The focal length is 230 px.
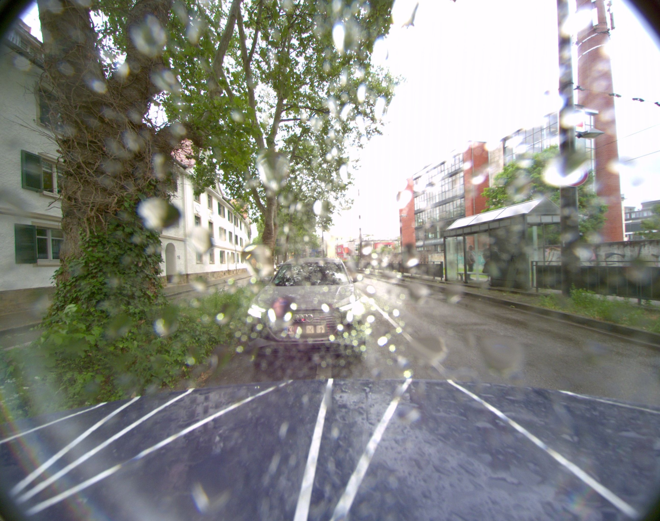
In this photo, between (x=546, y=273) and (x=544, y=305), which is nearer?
(x=544, y=305)

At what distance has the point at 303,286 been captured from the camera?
5.60m

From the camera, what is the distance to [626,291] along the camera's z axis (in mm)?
5414

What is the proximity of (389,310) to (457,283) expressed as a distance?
5.83m

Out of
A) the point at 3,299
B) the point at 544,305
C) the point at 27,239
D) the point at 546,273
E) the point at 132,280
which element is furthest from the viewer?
the point at 27,239

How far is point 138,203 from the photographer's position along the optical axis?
3.21 meters

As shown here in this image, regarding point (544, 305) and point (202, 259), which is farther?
point (202, 259)

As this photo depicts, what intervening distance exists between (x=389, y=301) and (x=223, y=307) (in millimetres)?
5830

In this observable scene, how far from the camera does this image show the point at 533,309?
6272mm

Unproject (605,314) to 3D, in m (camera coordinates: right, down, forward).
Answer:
(5.50, 1.02, 4.64)

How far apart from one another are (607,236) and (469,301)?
114 ft

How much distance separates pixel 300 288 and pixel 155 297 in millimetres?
2841

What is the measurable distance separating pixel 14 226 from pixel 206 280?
1506cm

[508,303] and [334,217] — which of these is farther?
[334,217]

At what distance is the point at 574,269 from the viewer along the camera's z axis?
14.1 metres

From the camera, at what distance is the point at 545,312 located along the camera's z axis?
235 inches

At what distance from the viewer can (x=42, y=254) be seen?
33.4ft

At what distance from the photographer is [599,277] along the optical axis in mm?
5866

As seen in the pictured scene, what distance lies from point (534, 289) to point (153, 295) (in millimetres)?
9982

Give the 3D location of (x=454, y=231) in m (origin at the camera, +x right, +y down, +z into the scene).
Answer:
(5.81, -1.47, 10.94)

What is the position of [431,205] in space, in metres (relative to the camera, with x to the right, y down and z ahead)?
(17.81, -10.13, 41.12)

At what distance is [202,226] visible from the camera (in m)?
23.2

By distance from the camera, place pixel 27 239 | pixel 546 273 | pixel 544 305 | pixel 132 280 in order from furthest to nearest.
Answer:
pixel 27 239 → pixel 546 273 → pixel 544 305 → pixel 132 280
